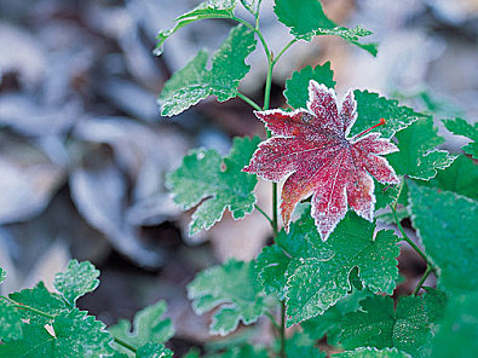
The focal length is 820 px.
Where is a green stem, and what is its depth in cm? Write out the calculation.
Location: (405, 236)
Opposite edges: (390, 205), (427, 264)
Size in pixels = sqrt((427 - 390)^2 + (264 - 205)^2) = 70 px
Actual size ≈ 3.3 cm
Depth = focal length * actual size / size in pixels = 820 * 3.3 / 70 = 38.7 cm
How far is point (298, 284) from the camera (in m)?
0.363
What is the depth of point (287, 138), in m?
0.364
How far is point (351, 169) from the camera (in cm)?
35.8
